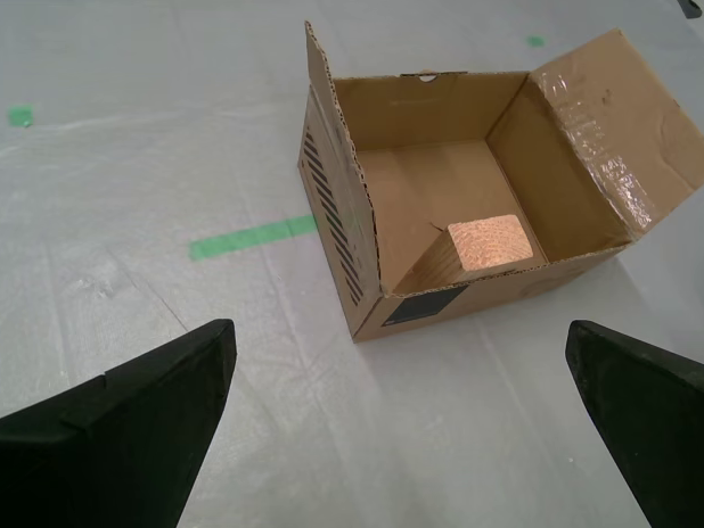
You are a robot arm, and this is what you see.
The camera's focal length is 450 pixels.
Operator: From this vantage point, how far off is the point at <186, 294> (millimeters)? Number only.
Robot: 347
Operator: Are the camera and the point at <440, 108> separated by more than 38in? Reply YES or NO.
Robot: NO.
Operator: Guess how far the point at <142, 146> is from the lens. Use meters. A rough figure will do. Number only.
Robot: 0.40
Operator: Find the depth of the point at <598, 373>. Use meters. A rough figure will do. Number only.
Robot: 0.09
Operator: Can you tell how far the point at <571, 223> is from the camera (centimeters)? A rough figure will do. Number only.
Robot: 39
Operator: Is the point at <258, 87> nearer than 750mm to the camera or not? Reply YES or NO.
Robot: YES.
